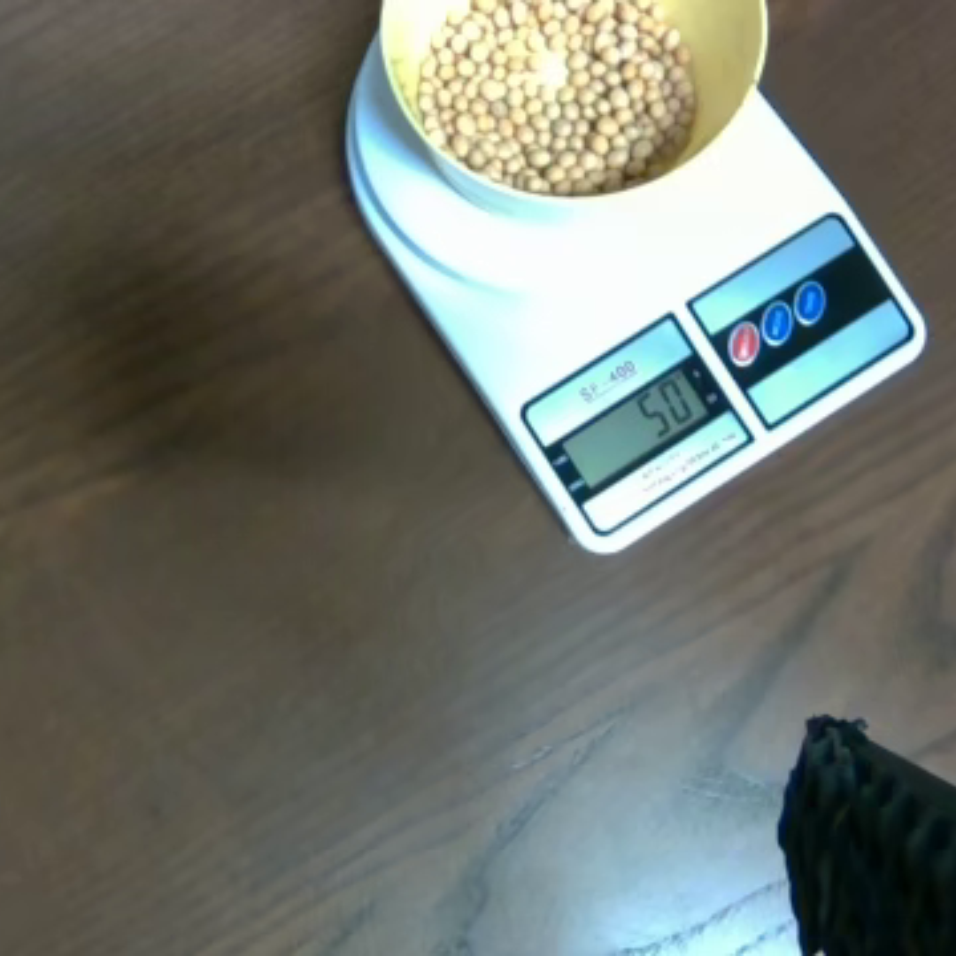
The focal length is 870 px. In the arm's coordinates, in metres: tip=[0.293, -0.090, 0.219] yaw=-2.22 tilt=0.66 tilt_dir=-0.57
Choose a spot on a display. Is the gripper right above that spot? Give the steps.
Display: pixel (662, 410)
Where the gripper would land: (420, 696)
Error right in the picture ≈ 0.087 m
Error up in the picture ≈ 0.102 m
Picture right, in the arm's axes = (cos(yaw), sin(yaw)) = (cos(-2.22), sin(-2.22)) = (-0.605, -0.797)
Picture up, in the arm's axes = (-sin(yaw), cos(yaw)) = (0.797, -0.605)
Move = error right × picture right + error up × picture up = 0.087 × (-0.605, -0.797) + 0.102 × (0.797, -0.605) = (0.029, -0.131) m
New position = tip + move = (0.293, -0.090) + (0.029, -0.131) = (0.322, -0.221) m
Distance to move = √(0.029² + (-0.131)²) = 0.134 m
Lined up (within 0.02 m)? 0.134 ≥ 0.02, so no
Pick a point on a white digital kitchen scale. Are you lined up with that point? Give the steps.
White digital kitchen scale: pixel (667, 330)
Where the gripper would land: (420, 696)
Error right in the picture ≈ 0.089 m
Error up in the picture ≈ 0.131 m
Picture right, in the arm's axes = (cos(yaw), sin(yaw)) = (cos(-2.22), sin(-2.22)) = (-0.605, -0.797)
Picture up, in the arm's axes = (-sin(yaw), cos(yaw)) = (0.797, -0.605)
Move = error right × picture right + error up × picture up = 0.089 × (-0.605, -0.797) + 0.131 × (0.797, -0.605) = (0.051, -0.150) m
New position = tip + move = (0.293, -0.090) + (0.051, -0.150) = (0.344, -0.240) m
Distance to move = √(0.051² + (-0.150)²) = 0.158 m
Lined up (within 0.02 m)? 0.158 ≥ 0.02, so no
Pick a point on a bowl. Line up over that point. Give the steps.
Bowl: pixel (739, 43)
Where the gripper would land: (420, 696)
Error right in the picture ≈ 0.103 m
Error up in the picture ≈ 0.208 m
Picture right, in the arm's axes = (cos(yaw), sin(yaw)) = (cos(-2.22), sin(-2.22)) = (-0.605, -0.797)
Picture up, in the arm's axes = (-sin(yaw), cos(yaw)) = (0.797, -0.605)
Move = error right × picture right + error up × picture up = 0.103 × (-0.605, -0.797) + 0.208 × (0.797, -0.605) = (0.103, -0.208) m
New position = tip + move = (0.293, -0.090) + (0.103, -0.208) = (0.396, -0.298) m
Distance to move = √(0.103² + (-0.208)²) = 0.232 m
Already lined up (within 0.02 m)? 0.232 ≥ 0.02, so no
